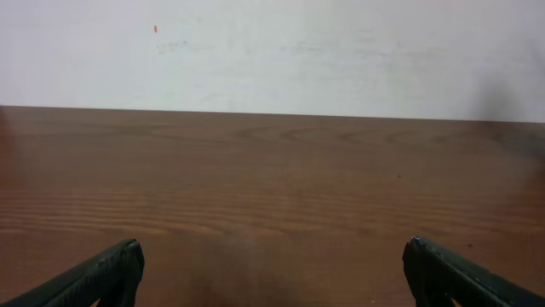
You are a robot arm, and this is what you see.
[request] The surface at (335, 237) closer than 100 mm to the lens?
[reply] Nope.
[request] Compute the depth of the surface at (95, 108) in camera coordinates. In millimetres, please.
[reply] 579 mm.
[request] Guess how far the surface at (270, 17) is from the lens. In millimetres, please.
[reply] 510 mm.
[request] Distance of the surface at (360, 74) from the lens (millimetres)?
[reply] 568 mm.
[request] Which one is deeper in the image, the surface at (69, 70) or the surface at (46, 206)?
[reply] The surface at (69, 70).
[request] the depth at the surface at (196, 43) (millimetres)?
[reply] 526 mm.
